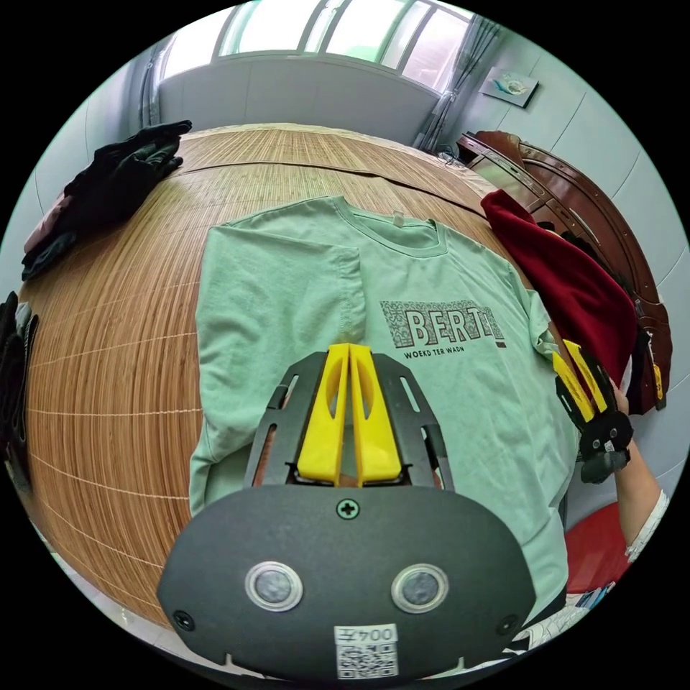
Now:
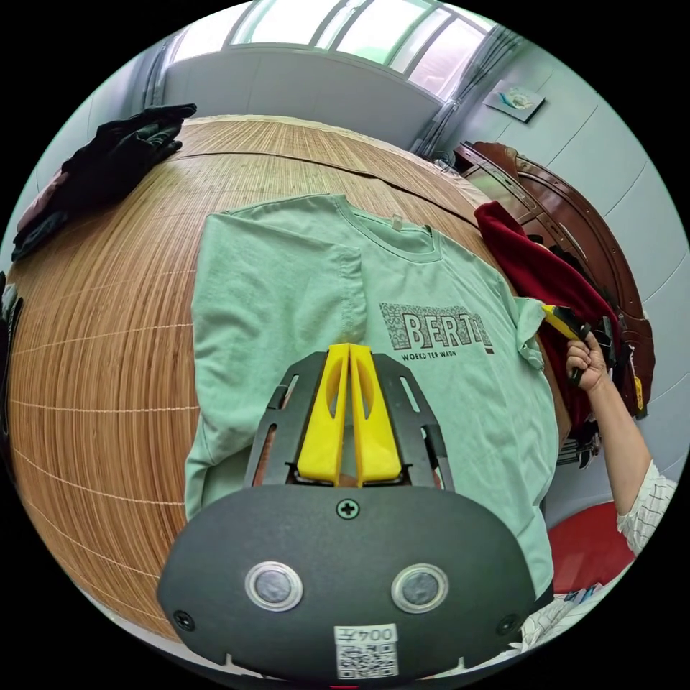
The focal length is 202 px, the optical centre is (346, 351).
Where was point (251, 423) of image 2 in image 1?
[249, 423]
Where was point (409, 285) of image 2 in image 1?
[412, 281]
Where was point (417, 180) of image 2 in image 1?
[420, 175]
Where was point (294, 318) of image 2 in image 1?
[293, 321]
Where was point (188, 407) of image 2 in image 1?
[194, 409]
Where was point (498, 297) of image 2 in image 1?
[509, 288]
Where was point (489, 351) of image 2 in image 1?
[500, 344]
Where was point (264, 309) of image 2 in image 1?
[264, 314]
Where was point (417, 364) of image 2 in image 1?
[421, 361]
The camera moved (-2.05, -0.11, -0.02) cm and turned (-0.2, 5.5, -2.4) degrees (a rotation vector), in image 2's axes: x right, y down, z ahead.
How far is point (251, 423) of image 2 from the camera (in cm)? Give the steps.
Same point in image 1: (249, 423)
Lens distortion: too large to triangulate
Estimated depth: about 12.9 cm
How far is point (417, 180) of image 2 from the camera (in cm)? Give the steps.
Same point in image 1: (420, 175)
Lens distortion: too large to triangulate
Estimated depth: about 63.8 cm
